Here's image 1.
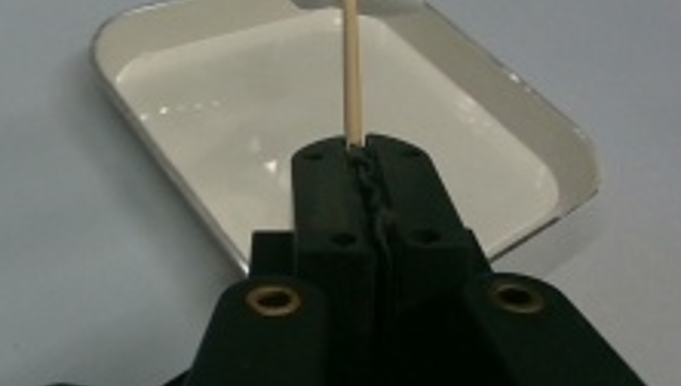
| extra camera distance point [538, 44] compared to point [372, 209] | 24.6 centimetres |
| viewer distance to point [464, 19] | 33.5 centimetres |
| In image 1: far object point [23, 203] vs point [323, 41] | point [323, 41] |
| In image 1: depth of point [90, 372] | 17.0 centimetres |
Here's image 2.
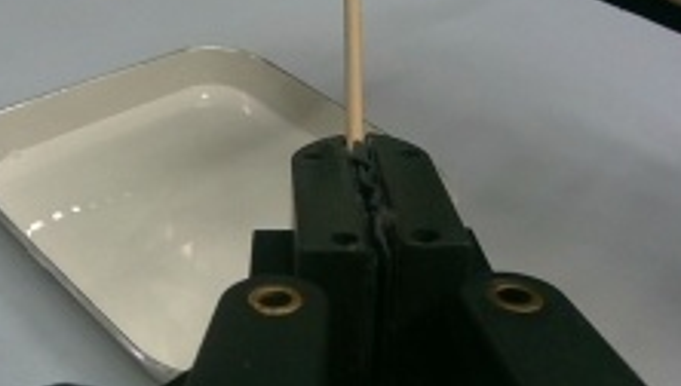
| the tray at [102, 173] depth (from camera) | 26.0 centimetres |
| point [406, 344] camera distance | 8.0 centimetres |
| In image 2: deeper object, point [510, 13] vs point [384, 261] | point [510, 13] |
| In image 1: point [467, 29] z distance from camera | 32.9 centimetres |
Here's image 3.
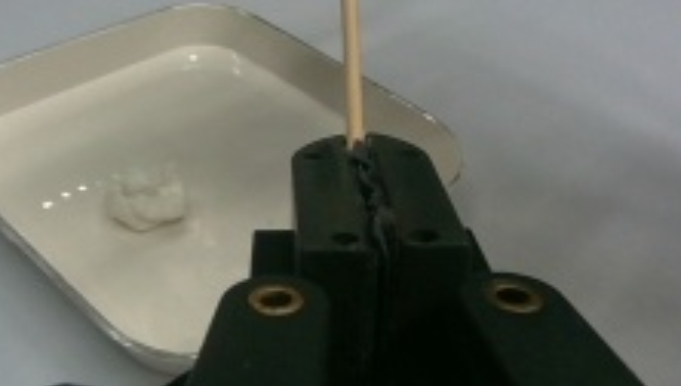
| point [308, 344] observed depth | 6.5 centimetres |
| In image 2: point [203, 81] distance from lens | 32.1 centimetres |
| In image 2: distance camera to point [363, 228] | 8.3 centimetres |
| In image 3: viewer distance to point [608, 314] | 23.0 centimetres |
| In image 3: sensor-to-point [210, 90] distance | 28.0 centimetres |
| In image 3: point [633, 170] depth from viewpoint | 29.8 centimetres |
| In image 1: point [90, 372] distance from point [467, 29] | 24.0 centimetres |
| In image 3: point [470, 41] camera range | 35.9 centimetres |
